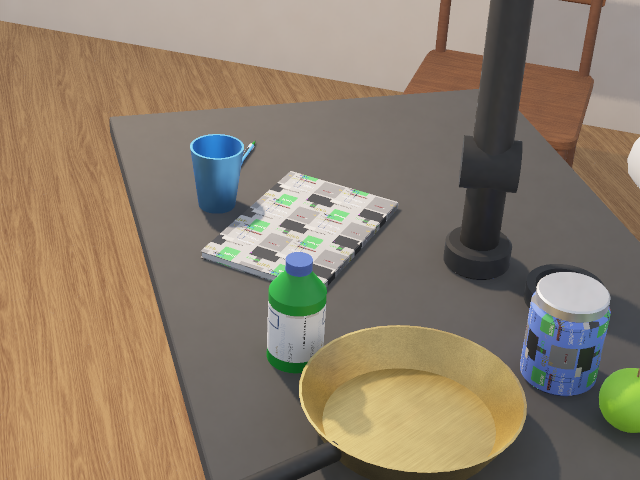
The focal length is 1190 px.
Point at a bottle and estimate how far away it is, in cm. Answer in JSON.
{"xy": [295, 314], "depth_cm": 130.1}
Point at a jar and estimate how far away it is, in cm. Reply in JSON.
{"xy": [565, 333], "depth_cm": 128.2}
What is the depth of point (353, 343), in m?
1.34
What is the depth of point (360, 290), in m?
1.49
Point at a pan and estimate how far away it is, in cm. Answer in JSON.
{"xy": [405, 406], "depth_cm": 129.9}
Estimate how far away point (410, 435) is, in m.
1.26
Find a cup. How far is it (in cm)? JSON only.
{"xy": [216, 171], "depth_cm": 158.4}
